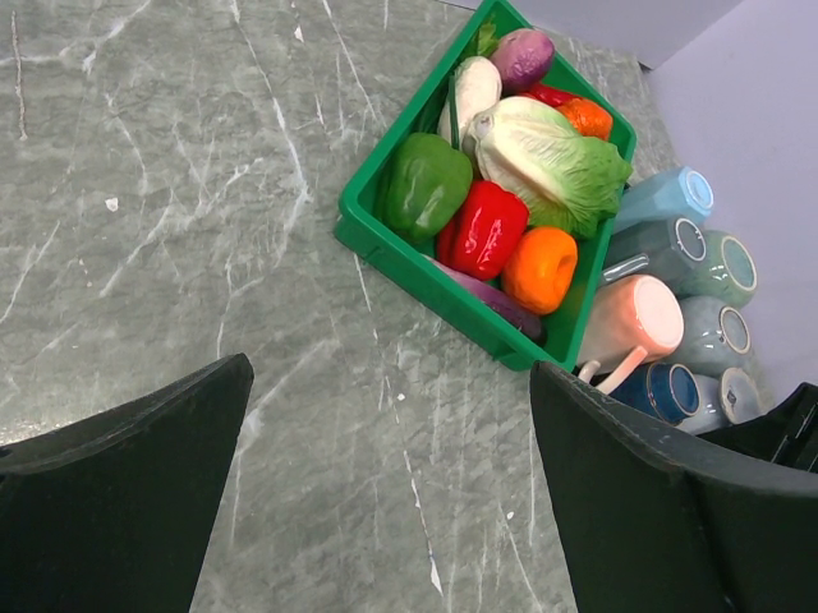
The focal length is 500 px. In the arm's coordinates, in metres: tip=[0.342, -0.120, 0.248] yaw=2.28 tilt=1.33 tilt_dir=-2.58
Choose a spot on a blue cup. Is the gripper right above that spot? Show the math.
Blue cup: at (660, 390)
Spot straight below the gripper: (231, 453)
Gap right in the picture ≈ 0.363 m
Gap up in the picture ≈ 0.075 m
Picture right, in the arm's axes = (cos(yaw), sin(yaw)) = (cos(2.28), sin(2.28)) = (-0.651, 0.759)
Picture up, in the arm's axes = (-sin(yaw), cos(yaw)) = (-0.759, -0.651)
Move = gap right × picture right + gap up × picture up = 0.363 × (-0.651, 0.759) + 0.075 × (-0.759, -0.651) = (-0.293, 0.227) m
Target = tip + move = (0.342, -0.120) + (-0.293, 0.227) = (0.049, 0.107) m
Distance to move = √((-0.293)² + 0.227²) = 0.371 m
Lined up (within 0.02 m)? 0.371 ≥ 0.02, so no
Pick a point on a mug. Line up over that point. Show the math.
Mug: at (634, 326)
Spot straight below the gripper: (231, 453)
Gap right in the picture ≈ 0.323 m
Gap up in the picture ≈ 0.126 m
Picture right, in the arm's axes = (cos(yaw), sin(yaw)) = (cos(2.28), sin(2.28)) = (-0.651, 0.759)
Picture up, in the arm's axes = (-sin(yaw), cos(yaw)) = (-0.759, -0.651)
Move = gap right × picture right + gap up × picture up = 0.323 × (-0.651, 0.759) + 0.126 × (-0.759, -0.651) = (-0.306, 0.163) m
Target = tip + move = (0.342, -0.120) + (-0.306, 0.163) = (0.036, 0.043) m
Distance to move = √((-0.306)² + 0.163²) = 0.347 m
Already lined up (within 0.02 m)? 0.347 ≥ 0.02, so no
